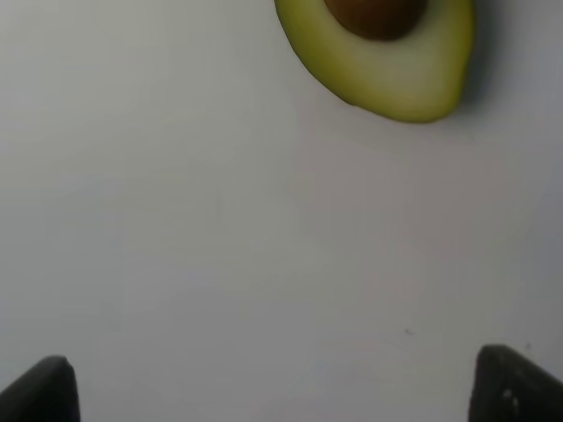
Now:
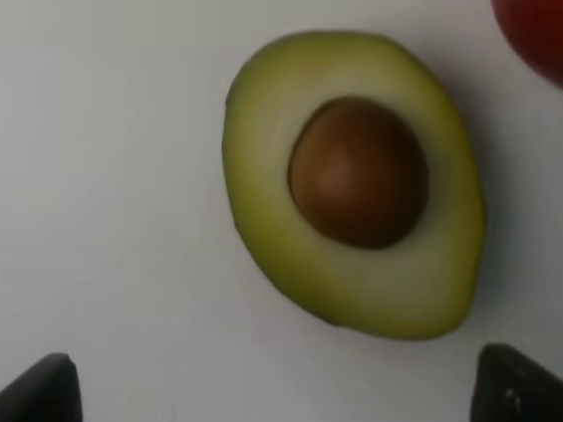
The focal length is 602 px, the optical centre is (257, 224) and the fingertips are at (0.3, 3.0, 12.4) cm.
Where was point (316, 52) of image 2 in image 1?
out of view
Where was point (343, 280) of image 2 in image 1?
[358, 67]
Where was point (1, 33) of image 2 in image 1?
out of view
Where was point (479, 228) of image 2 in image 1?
[469, 32]
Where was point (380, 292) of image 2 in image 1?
[387, 79]
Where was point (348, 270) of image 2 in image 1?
[362, 59]
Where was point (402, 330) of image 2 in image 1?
[402, 113]
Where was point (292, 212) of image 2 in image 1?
[321, 5]
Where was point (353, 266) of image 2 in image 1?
[366, 56]
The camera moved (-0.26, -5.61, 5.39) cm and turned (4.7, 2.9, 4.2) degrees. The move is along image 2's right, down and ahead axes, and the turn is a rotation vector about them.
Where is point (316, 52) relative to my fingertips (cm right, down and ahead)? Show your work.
Same point in image 1: out of view, so can't triangulate
Depth ≈ 16.5 cm
Right of the camera = (x - centre x) · depth / focal length = (316 - 257) · 16.5 / 602 = 1.6 cm
Down from the camera = (y - centre y) · depth / focal length = (52 - 224) · 16.5 / 602 = -4.7 cm
Offset = (right, down, depth) - fingertips = (1.6, -4.7, 16.5) - (0.3, 3.0, 12.4) = (1.3, -7.7, 4.1) cm
Is that point where the fingertips would close? no
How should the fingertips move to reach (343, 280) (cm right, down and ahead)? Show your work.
Same point in image 1: (358, 67)
Lens distortion: small
Without the rotation = (358, 67) rotated by (-4.7, -2.9, -4.2) degrees = (316, 114)
Shift in y = 114 - 280 = -166 px
Pixels from centre = 114 - 224 = -110 px
Depth = (focal length · move down - pixels from centre · move ahead) / shift = (602 · (-5.61) - (-110) · 5.39) / (-166) = (-3377.22 - (-592.9)) / (-166) = -2784.32 / (-166) = 16.8 cm
Right of the camera = (x - centre x) · depth / focal length = (343 - 257) · 16.8 / 602 = 2.4 cm
Down from the camera = (y - centre y) · depth / focal length = (280 - 224) · 16.8 / 602 = 1.6 cm
Offset = (right, down, depth) - fingertips = (2.4, 1.6, 16.8) - (0.3, 3.0, 12.4) = (2.1, -1.4, 4.4) cm
Is that point where the fingertips would close? no
